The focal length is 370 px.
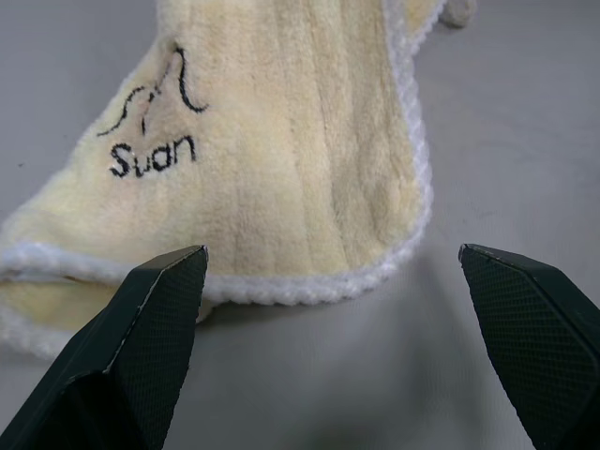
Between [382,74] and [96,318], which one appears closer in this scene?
[96,318]

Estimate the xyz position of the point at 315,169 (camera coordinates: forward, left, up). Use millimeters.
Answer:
(127, -5, 20)

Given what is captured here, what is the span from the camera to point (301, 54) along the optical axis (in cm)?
13.3

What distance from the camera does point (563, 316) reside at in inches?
2.48

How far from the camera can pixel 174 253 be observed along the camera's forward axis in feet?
0.298

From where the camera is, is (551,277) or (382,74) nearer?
(551,277)

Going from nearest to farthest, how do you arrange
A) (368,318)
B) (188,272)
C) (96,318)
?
(96,318)
(188,272)
(368,318)

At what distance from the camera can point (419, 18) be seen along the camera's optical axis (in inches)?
6.34

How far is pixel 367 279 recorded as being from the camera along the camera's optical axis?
0.383ft

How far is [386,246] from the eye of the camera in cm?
12.1

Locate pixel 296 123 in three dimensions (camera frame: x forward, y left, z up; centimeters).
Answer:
(13.1, 0.2, 3.7)

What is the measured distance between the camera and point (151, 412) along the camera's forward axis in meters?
0.066

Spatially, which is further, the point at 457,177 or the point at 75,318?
the point at 457,177

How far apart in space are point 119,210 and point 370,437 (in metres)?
0.104

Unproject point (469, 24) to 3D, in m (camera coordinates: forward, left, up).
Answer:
(0.178, -0.082, 0.099)

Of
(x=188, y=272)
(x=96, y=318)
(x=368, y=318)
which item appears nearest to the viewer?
(x=96, y=318)

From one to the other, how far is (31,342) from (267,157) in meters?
0.091

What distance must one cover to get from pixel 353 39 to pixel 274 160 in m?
0.054

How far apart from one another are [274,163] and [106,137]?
6.7cm

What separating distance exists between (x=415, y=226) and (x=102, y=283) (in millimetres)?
99

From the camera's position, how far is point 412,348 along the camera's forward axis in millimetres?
106

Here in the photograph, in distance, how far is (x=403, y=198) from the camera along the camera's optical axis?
0.119 m

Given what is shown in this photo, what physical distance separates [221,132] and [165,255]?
5.2cm
